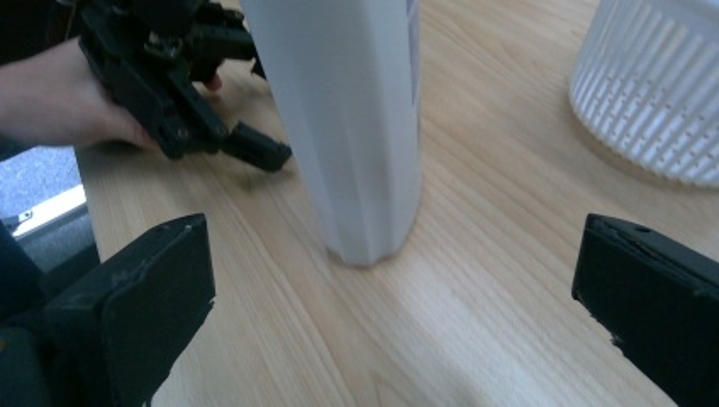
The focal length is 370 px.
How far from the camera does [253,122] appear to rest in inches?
11.26

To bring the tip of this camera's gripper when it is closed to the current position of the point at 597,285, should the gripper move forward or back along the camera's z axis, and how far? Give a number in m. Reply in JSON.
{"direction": "back", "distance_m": 0.035}

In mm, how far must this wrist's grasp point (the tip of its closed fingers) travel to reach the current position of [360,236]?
66

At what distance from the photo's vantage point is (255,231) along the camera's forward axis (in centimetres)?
22.4

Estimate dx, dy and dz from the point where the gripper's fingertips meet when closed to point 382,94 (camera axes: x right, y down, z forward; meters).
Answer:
(-0.001, -0.043, 0.012)

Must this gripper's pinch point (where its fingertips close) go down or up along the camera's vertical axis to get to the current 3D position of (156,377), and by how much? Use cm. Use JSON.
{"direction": "down", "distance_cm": 2.4}

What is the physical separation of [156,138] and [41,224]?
127.0 centimetres

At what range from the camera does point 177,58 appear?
21.8 cm

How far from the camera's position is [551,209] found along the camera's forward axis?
0.679ft

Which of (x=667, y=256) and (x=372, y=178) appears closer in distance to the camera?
(x=667, y=256)

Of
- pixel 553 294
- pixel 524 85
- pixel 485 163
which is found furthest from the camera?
pixel 524 85

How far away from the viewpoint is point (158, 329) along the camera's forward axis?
0.06 m

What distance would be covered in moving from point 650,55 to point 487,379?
0.558 feet

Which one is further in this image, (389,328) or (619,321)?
(389,328)

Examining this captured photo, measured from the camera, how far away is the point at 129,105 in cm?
20.7

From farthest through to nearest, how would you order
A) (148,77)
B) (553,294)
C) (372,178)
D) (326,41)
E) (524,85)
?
(524,85)
(148,77)
(553,294)
(372,178)
(326,41)

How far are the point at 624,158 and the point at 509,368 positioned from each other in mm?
149

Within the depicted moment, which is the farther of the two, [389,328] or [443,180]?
[443,180]

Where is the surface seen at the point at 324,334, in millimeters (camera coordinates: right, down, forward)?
(-17, 65, 182)

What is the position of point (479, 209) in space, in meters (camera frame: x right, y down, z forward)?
(0.070, 0.004, 0.213)

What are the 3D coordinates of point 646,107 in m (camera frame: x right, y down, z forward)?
(0.147, -0.049, 0.187)

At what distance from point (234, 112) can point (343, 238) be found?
0.568 feet

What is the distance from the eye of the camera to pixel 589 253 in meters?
0.08

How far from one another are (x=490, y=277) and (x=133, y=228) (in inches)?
8.73

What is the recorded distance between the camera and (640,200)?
0.666ft

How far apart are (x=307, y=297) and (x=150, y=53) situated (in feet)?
0.53

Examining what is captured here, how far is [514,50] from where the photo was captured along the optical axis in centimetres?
29.7
